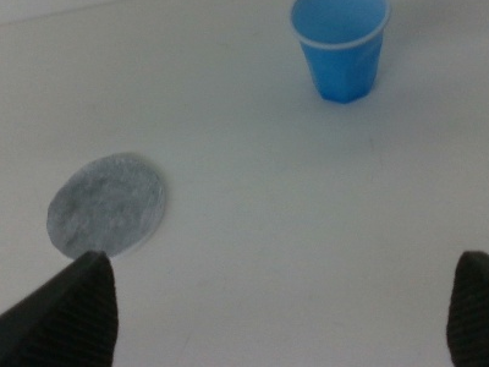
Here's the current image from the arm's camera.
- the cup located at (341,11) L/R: right
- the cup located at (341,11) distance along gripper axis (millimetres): 318
